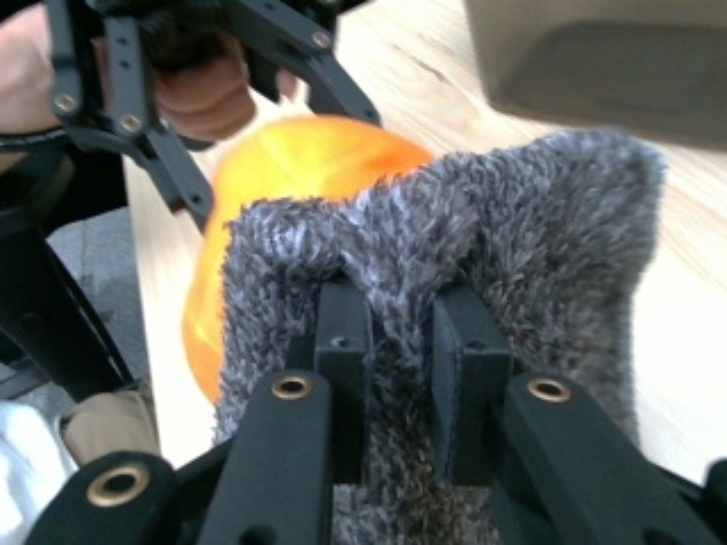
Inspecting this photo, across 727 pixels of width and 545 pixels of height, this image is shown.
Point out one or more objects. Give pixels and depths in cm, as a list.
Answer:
- orange ball (316, 155): 12.0 cm
- fuzz (544, 228): 9.6 cm

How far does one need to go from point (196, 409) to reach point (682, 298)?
0.751ft

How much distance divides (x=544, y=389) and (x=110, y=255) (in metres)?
1.611

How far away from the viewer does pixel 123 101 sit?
0.158m

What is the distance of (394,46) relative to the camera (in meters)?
0.428

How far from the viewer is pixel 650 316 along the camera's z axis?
0.708 ft

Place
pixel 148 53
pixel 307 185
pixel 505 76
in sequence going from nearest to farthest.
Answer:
pixel 307 185
pixel 148 53
pixel 505 76

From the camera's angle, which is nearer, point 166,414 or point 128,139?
point 128,139

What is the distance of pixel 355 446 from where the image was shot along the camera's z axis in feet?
0.241

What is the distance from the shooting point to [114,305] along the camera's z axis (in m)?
1.325

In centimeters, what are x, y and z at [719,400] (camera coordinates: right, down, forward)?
(13.2, 4.8, 18.8)

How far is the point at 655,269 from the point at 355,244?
0.646ft

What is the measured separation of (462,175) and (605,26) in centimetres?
34.3

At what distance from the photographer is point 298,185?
11.6cm

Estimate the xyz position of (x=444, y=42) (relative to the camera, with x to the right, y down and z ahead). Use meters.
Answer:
(0.066, -0.191, 0.411)

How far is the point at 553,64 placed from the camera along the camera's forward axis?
344 mm

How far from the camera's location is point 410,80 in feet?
1.268

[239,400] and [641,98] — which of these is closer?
[239,400]
